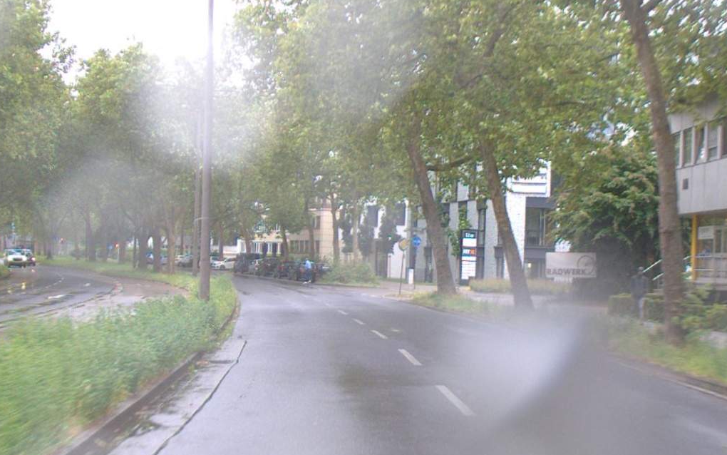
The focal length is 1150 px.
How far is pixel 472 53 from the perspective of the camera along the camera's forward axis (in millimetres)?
35025

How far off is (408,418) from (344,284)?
211 ft

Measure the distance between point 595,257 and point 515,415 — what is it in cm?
4616

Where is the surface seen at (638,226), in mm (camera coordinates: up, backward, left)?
(46, -56025, -13543)

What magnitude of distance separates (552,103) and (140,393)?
24536 millimetres

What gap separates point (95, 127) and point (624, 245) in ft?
116

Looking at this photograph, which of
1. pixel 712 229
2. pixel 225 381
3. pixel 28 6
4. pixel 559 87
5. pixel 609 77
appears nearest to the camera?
pixel 225 381

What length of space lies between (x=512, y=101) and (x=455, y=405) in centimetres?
1933

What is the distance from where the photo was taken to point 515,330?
28.0 meters

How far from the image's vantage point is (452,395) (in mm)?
13942

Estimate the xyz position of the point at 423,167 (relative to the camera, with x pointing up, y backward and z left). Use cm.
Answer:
(233, -4740, -246)

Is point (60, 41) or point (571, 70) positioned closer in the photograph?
point (571, 70)

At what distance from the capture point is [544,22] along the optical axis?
118 feet

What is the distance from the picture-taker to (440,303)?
41.9 m

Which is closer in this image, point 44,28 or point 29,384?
point 29,384

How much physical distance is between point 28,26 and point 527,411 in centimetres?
4097

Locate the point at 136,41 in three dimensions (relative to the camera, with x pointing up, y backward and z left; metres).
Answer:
(11.96, -78.48, 15.26)

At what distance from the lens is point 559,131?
2962cm

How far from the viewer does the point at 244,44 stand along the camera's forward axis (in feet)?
156

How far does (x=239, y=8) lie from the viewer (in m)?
47.7

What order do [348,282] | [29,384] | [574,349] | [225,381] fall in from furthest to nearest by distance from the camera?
[348,282]
[574,349]
[225,381]
[29,384]

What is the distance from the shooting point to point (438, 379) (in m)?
15.8

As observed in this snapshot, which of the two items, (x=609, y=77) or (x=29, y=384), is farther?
(x=609, y=77)
